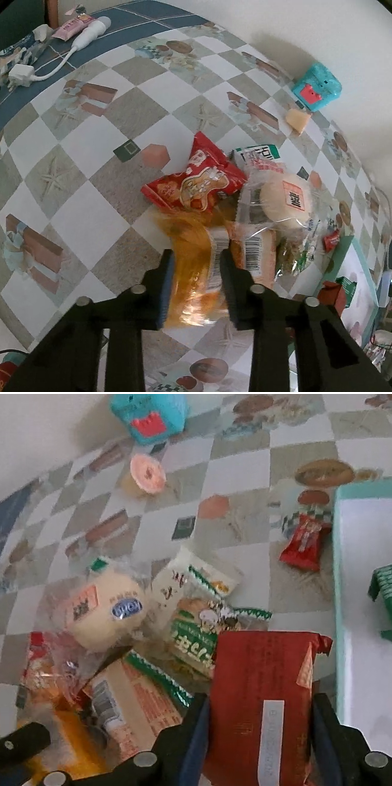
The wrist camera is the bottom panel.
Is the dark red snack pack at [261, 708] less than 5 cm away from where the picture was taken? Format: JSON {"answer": false}
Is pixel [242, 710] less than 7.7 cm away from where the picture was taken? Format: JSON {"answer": false}
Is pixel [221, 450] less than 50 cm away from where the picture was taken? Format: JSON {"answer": true}
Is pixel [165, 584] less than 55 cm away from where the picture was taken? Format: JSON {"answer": true}
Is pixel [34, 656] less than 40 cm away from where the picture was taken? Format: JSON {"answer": true}
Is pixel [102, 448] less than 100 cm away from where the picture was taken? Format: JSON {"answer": true}
